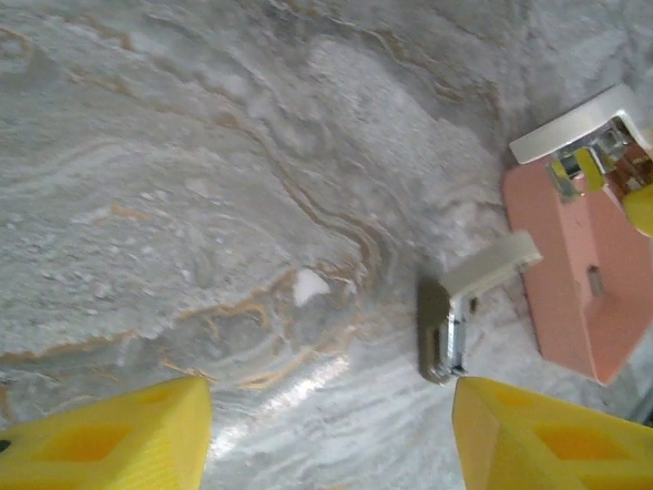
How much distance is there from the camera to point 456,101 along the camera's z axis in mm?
291

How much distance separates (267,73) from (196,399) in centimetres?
17.0

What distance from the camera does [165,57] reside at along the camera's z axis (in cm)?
18.4

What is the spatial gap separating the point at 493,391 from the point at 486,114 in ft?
0.89

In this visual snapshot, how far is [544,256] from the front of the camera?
12.15 inches

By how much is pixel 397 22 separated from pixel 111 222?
0.653ft

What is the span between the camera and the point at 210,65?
0.19 metres

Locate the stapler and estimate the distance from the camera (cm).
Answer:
(581, 138), 15.3 cm

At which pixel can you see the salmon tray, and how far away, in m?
(587, 248), 0.392 m

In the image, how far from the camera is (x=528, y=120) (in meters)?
0.34

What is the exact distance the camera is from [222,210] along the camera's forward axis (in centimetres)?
19.9

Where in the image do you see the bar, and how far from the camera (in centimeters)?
(446, 332), 26.2 centimeters

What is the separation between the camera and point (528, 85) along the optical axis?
0.34 m

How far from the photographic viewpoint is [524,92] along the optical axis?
1.107 feet

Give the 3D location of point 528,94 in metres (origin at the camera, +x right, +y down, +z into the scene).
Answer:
(0.159, -0.119, 0.339)

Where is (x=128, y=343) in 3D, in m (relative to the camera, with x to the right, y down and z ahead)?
(-0.081, 0.040, 0.178)

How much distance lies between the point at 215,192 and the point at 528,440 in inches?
6.48

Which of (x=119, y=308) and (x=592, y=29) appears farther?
(x=592, y=29)

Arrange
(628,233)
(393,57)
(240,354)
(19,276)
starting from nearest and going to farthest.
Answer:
(19,276)
(240,354)
(393,57)
(628,233)

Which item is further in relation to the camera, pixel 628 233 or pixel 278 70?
pixel 628 233
